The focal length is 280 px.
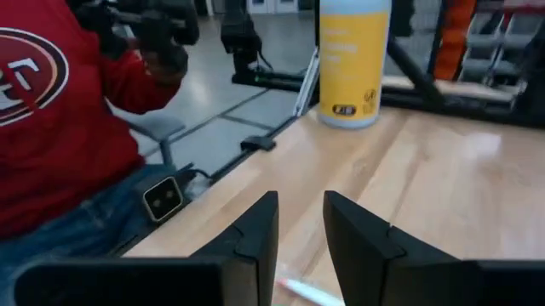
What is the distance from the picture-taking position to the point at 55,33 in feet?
1.368

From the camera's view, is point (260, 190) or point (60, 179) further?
point (60, 179)

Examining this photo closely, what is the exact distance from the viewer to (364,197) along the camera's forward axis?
33.7 centimetres

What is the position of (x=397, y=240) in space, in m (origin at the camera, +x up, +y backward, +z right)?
(-0.021, -0.066, 0.030)

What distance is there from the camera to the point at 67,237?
46.6 cm

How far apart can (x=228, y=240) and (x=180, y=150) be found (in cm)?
233.0

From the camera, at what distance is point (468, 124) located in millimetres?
457

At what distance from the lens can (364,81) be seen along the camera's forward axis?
0.437 metres

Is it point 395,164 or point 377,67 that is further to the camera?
point 377,67

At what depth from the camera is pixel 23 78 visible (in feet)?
1.260

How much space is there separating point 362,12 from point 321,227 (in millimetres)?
301

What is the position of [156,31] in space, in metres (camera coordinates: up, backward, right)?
(0.159, -0.350, -0.151)

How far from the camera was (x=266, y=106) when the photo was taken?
9.380ft

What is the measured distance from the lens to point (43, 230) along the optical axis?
1.504 ft

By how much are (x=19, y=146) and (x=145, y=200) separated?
25.5cm

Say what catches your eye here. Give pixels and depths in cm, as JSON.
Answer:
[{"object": "red shirt", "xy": [51, 110], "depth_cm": 42.0}]

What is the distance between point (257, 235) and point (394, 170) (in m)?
0.353

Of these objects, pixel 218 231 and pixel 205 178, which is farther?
pixel 205 178
